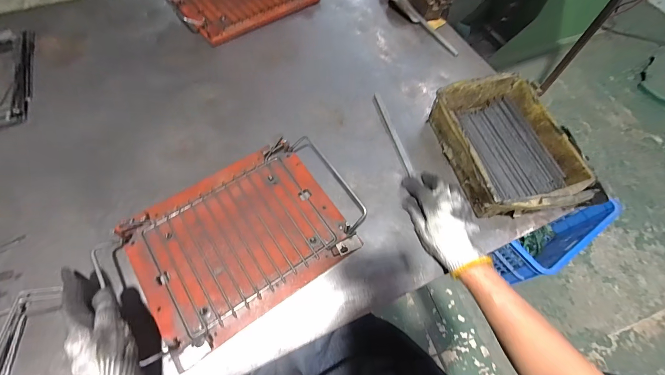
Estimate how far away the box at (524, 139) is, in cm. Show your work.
Endpoints: (436, 91), (606, 198)
Physical span ≈ 35.2 cm
Apparent span = √((606 − 436)² + (198 − 91)²) = 201 px
Focal length ≈ 310 px
Depth = focal length × physical span / apparent span = 310 × 35.2 / 201 = 54.3 cm
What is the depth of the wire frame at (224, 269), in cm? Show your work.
Endpoints: (141, 365), (365, 207)
Physical span ≈ 42.7 cm
Apparent span = √((365 − 141)² + (365 − 207)²) = 274 px
Depth = focal length × physical span / apparent span = 310 × 42.7 / 274 = 48.3 cm
